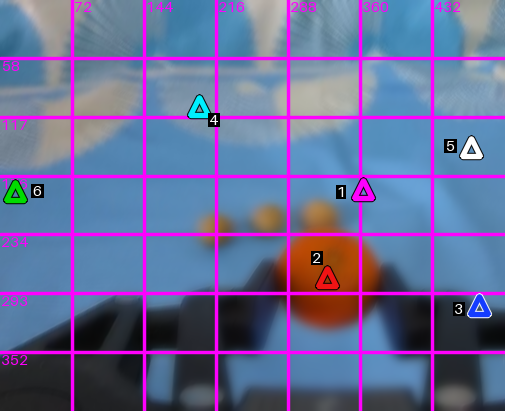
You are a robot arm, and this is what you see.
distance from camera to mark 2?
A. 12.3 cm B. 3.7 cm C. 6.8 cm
A.
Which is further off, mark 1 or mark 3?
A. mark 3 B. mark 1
B.
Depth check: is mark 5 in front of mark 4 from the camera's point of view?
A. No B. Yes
B.
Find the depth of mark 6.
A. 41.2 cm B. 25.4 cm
A.
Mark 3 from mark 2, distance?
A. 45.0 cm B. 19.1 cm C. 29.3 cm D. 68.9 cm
B.
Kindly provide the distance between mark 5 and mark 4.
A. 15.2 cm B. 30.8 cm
B.
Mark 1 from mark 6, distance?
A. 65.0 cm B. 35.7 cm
B.
